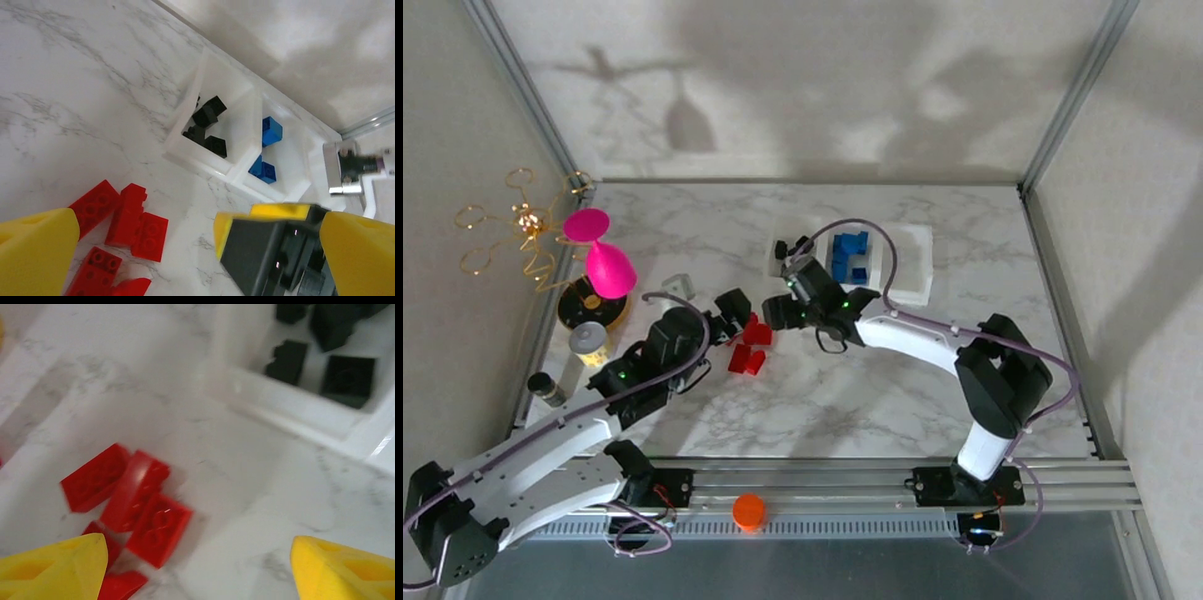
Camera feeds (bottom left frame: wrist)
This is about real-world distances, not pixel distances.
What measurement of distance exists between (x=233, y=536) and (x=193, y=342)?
187 millimetres

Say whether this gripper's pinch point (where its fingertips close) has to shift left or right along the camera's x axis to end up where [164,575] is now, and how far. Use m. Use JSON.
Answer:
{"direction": "left", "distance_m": 0.027}

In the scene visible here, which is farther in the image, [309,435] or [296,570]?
[309,435]

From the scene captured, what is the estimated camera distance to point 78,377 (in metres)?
0.269

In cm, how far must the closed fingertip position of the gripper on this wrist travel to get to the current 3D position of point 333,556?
4.6

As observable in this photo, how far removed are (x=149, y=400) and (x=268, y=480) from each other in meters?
0.135

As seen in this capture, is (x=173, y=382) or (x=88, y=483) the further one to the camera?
(x=173, y=382)

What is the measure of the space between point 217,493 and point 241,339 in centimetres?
12.2

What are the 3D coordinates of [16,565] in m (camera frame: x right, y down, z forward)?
(-0.052, 0.032, 0.069)

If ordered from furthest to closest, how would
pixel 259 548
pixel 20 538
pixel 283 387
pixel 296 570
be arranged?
1. pixel 20 538
2. pixel 259 548
3. pixel 283 387
4. pixel 296 570

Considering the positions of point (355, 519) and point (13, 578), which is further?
point (355, 519)

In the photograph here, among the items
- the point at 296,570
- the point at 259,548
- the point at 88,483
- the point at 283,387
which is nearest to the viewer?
the point at 296,570

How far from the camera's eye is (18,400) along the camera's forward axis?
284mm

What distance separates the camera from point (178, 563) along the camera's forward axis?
7.63 inches

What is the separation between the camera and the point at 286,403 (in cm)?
16.2

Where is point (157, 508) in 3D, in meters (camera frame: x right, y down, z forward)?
(-0.031, 0.042, 0.188)

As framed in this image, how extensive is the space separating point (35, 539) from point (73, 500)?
7.0 centimetres

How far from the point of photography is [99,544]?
0.286ft

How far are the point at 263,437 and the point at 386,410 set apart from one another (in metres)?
0.086

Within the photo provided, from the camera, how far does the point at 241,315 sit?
0.165m

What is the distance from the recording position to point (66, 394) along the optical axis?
268mm

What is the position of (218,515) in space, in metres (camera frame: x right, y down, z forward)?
(0.017, 0.050, 0.195)

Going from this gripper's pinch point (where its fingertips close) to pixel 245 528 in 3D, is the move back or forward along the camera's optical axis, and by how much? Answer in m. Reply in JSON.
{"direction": "forward", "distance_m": 0.094}

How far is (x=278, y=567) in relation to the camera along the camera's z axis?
17.5 cm

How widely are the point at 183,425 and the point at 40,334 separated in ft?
0.777

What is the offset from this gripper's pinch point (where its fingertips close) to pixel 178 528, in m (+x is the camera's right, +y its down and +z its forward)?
(-0.015, 0.018, 0.085)

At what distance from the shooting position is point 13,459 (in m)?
0.263
